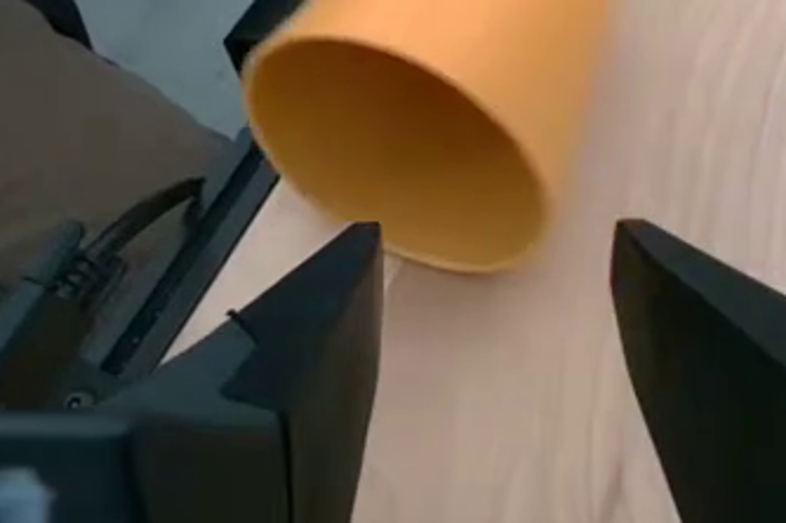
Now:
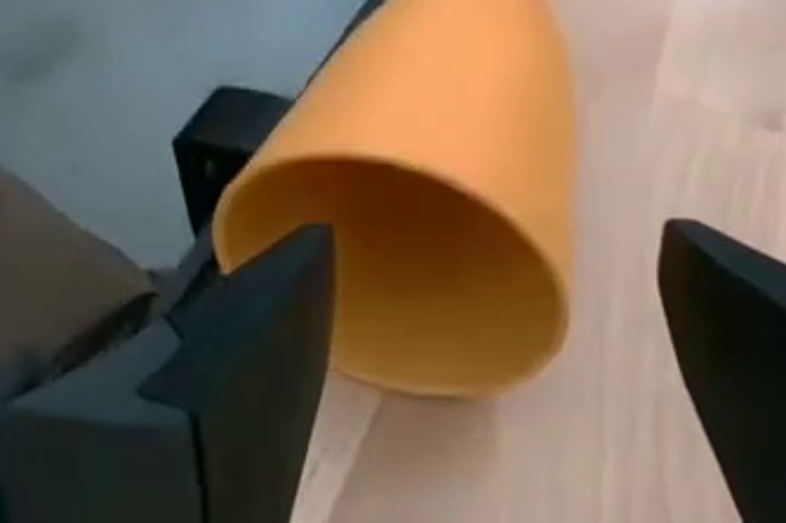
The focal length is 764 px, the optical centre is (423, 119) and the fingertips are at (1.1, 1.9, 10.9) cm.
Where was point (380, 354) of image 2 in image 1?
[393, 225]
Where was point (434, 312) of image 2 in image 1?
[435, 189]
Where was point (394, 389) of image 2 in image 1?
[407, 258]
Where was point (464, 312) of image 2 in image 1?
[460, 189]
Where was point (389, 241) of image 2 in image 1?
[397, 122]
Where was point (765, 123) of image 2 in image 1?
out of view
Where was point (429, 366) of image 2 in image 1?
[436, 241]
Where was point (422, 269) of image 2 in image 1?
[427, 150]
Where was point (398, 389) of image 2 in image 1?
[411, 258]
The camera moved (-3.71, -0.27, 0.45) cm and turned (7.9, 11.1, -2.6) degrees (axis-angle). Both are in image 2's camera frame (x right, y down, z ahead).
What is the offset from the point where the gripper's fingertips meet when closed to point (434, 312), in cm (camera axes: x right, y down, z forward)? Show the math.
In image 1: (435, 189)
Lens distortion: small
With the camera's turn undone = (435, 189) rotated by (-7.9, -11.1, 2.6) degrees = (278, 297)
Shift in x = 278 − 434 = -156 px
Pixels from centre = 278 − 423 = -145 px
Depth = (focal length × move right − pixels from centre × move ahead) ÷ shift = (764 × (-3.71) − (-145) × 0.45) ÷ (-156) = (-2834.44 − (-65.25)) ÷ (-156) = -2769.19 ÷ (-156) = 17.8 cm
Right of the camera = (x − centre x) × depth ÷ focal length = (434 − 423) × 17.8 ÷ 764 = 0.3 cm
Down from the camera = (y − centre y) × depth ÷ focal length = (312 − 119) × 17.8 ÷ 764 = 4.5 cm
From the fingertips = (right, down, depth) − fingertips = (0.3, 4.5, 17.8) − (1.1, 1.9, 10.9) = (-0.8, 2.6, 6.9) cm
Between the fingers? no
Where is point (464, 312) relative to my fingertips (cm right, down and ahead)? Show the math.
In image 1: (460, 189)
Lens distortion: small
With the camera's turn undone = (460, 189) rotated by (-7.9, -11.1, 2.6) degrees = (304, 297)
Shift in x = 304 − 464 = -160 px
Pixels from centre = 304 − 423 = -119 px
Depth = (focal length × move right − pixels from centre × move ahead) ÷ shift = (764 × (-3.71) − (-119) × 0.45) ÷ (-160) = (-2834.44 − (-53.55)) ÷ (-160) = -2780.89 ÷ (-160) = 17.4 cm
Right of the camera = (x − centre x) × depth ÷ focal length = (464 − 423) × 17.4 ÷ 764 = 0.9 cm
Down from the camera = (y − centre y) × depth ÷ focal length = (312 − 119) × 17.4 ÷ 764 = 4.4 cm
From the fingertips = (right, down, depth) − fingertips = (0.9, 4.4, 17.4) − (1.1, 1.9, 10.9) = (-0.2, 2.5, 6.5) cm
Between the fingers? no
